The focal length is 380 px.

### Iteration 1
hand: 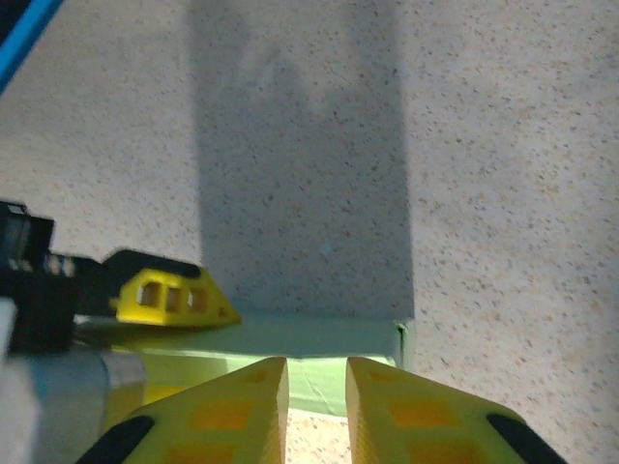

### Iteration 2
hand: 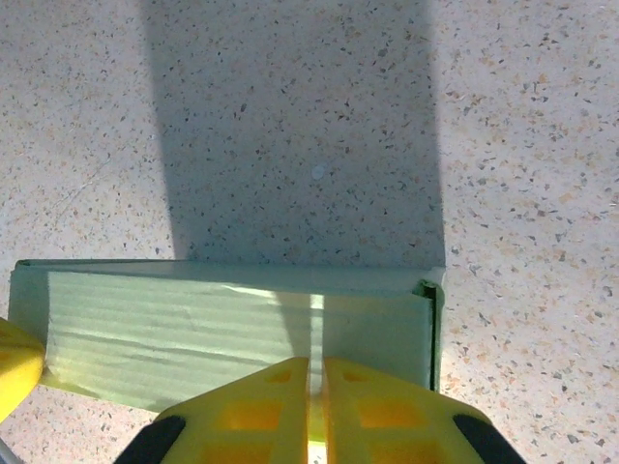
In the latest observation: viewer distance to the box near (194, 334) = 10.8 cm.
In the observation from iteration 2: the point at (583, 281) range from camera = 16.3 cm.
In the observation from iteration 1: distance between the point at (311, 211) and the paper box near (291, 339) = 15.3 cm.
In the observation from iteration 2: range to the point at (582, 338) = 16.2 cm.
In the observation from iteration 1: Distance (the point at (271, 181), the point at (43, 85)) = 33.0 cm.
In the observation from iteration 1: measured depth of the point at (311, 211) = 29.3 cm.
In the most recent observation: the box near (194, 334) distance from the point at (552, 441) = 16.2 cm.
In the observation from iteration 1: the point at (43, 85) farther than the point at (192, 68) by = 6.5 cm.
